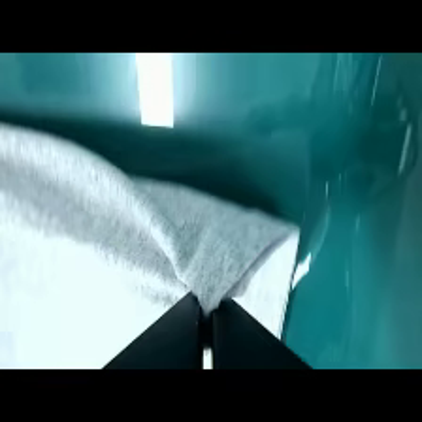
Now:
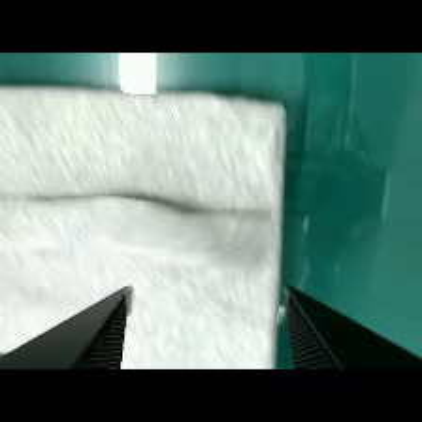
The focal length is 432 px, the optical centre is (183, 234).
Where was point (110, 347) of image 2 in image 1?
on the gripper
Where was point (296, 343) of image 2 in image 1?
on the gripper
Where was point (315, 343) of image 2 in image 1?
on the gripper
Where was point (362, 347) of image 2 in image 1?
on the gripper
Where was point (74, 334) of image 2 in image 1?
on the gripper
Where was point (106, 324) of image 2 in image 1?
on the gripper
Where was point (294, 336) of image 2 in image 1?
on the gripper
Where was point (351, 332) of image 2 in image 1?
on the gripper
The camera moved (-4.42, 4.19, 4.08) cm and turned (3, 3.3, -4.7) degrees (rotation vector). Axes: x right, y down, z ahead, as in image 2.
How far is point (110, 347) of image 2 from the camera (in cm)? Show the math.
Match in image 1: it moves with the camera, so can't triangulate
Estimated depth ≈ 14.1 cm
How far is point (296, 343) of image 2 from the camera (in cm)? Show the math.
Match in image 1: it moves with the camera, so can't triangulate
Estimated depth ≈ 16.1 cm
